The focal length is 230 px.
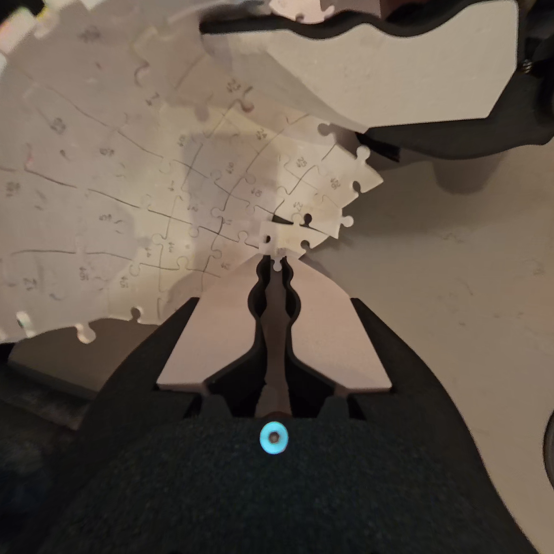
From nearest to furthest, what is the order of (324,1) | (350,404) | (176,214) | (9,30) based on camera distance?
1. (9,30)
2. (350,404)
3. (176,214)
4. (324,1)

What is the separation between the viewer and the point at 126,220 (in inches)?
3.80

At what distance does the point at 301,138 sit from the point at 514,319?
6.26 inches

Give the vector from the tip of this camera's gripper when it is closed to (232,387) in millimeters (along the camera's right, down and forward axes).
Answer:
(-12, 42, -76)

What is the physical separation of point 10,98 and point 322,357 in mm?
94

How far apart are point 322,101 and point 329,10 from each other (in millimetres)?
132

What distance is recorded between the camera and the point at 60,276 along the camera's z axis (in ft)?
0.242

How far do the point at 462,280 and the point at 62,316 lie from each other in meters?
0.192

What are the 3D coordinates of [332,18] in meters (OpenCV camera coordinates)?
(0.015, -0.069, 0.062)

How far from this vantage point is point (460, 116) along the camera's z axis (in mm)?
77

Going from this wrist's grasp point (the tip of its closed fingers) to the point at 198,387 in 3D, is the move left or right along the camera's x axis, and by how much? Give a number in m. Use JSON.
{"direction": "left", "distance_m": 0.020}

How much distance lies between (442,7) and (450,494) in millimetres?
113

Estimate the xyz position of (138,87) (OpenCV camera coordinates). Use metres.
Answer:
(-0.042, -0.057, 0.071)

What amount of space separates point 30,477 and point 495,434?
0.294 m

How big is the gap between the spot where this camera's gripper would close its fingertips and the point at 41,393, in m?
0.180

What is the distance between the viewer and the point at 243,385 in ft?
0.229

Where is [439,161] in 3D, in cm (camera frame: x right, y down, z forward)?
(9.9, -7.0, 14.1)

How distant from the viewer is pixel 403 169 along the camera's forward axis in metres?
0.143

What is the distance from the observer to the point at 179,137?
97 mm

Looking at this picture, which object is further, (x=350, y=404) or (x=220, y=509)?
(x=350, y=404)

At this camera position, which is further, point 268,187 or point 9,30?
point 268,187

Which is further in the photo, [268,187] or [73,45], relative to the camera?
[268,187]

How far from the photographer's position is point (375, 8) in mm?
142

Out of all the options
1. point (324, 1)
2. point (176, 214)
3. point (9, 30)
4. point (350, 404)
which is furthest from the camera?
point (324, 1)

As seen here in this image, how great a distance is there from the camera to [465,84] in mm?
70

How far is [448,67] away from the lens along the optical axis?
0.067 metres

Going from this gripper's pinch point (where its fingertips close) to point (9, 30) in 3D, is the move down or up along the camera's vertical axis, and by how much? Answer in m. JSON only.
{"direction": "up", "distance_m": 0.030}
